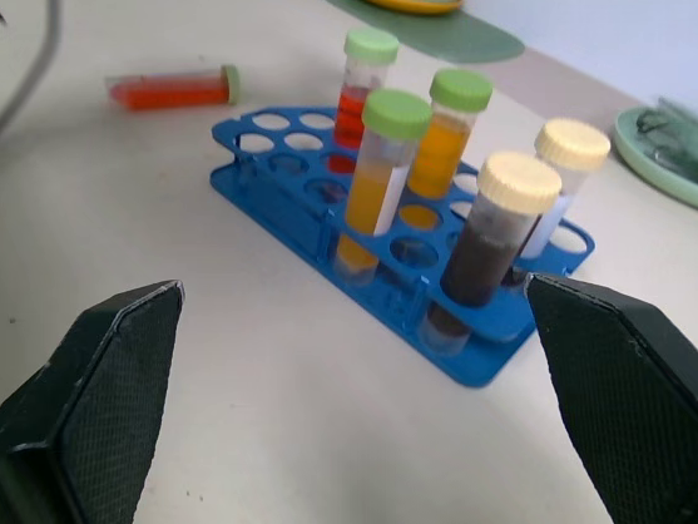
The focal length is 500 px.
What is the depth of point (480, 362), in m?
0.272
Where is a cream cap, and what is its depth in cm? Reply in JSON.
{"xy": [515, 181], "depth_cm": 21.4}
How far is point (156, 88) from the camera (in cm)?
41.7
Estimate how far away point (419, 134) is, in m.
0.246
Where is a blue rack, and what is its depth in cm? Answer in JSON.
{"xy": [285, 187], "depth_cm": 30.4}
